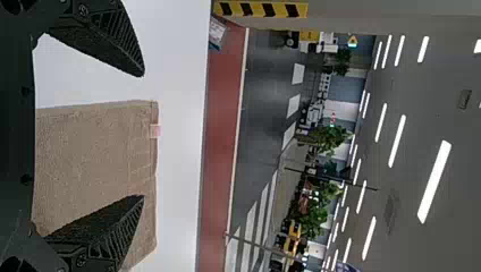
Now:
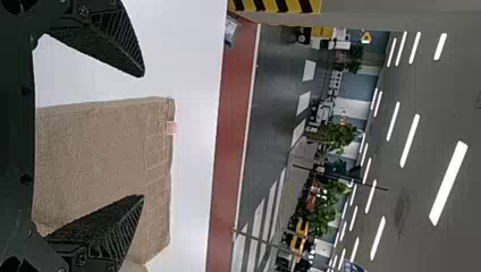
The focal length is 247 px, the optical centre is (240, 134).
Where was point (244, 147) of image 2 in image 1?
[235, 151]
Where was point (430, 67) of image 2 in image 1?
[414, 69]
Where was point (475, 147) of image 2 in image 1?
[459, 148]
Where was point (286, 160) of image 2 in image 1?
[277, 163]
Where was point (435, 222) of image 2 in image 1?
[422, 221]
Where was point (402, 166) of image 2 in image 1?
[390, 165]
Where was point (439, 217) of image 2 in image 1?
[426, 216]
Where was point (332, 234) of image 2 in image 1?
[325, 235]
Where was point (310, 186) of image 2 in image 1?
[302, 188]
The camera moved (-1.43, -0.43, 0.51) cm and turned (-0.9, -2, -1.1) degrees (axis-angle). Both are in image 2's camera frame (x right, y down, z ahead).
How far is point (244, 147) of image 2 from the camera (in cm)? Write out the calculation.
Same point in image 1: (235, 151)
Lens distortion: small
Corrected for the turn = (235, 151) rotated by (0.9, 2, 1.1) degrees = (243, 147)
Shift in x = 243 - 244 = -1 px, too small to triangulate
Depth by eye ≈ 331.8 cm
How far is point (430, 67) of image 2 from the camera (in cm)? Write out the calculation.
Same point in image 1: (414, 69)
Lens distortion: small
Corrected for the turn = (414, 69) rotated by (0.9, 2, 1.1) degrees = (429, 67)
Shift in x = 429 - 430 = -1 px, too small to triangulate
Depth by eye ≈ 532.6 cm
